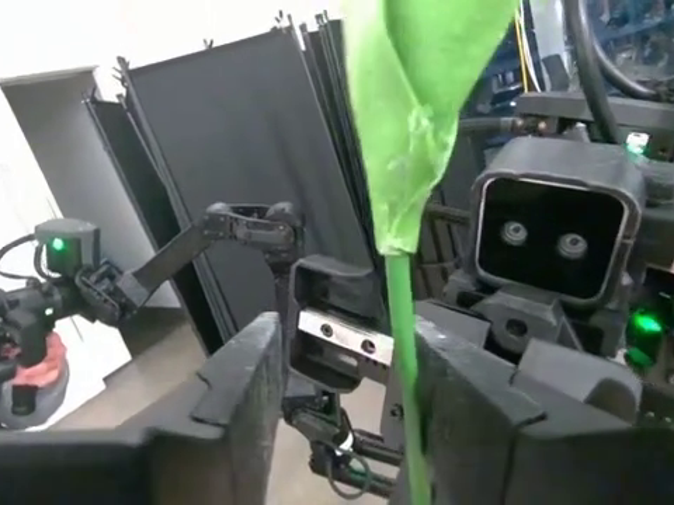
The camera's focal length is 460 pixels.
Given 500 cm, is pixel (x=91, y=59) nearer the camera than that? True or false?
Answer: true
